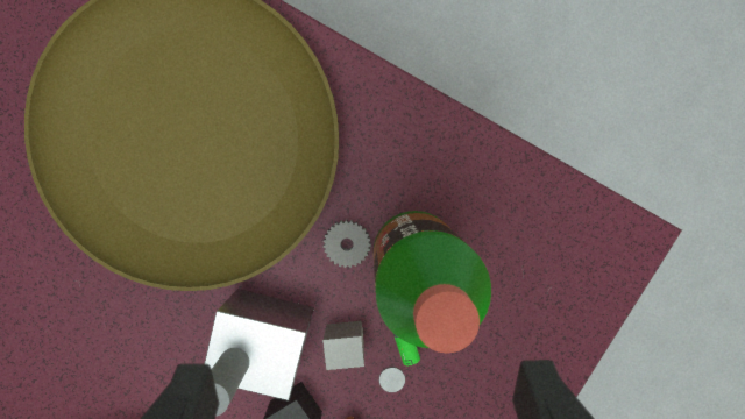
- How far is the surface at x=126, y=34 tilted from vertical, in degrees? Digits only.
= 64
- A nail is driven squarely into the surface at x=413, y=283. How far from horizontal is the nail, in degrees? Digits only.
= 32
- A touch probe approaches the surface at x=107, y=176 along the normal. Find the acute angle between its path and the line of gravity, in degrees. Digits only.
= 0
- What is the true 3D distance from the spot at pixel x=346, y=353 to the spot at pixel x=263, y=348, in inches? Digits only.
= 2.4
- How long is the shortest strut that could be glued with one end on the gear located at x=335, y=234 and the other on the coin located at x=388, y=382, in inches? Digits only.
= 3.6
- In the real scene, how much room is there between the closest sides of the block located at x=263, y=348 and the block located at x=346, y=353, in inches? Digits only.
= 0.5
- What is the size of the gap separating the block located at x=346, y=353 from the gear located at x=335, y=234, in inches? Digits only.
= 1.8
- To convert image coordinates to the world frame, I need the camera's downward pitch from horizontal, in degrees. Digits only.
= 83
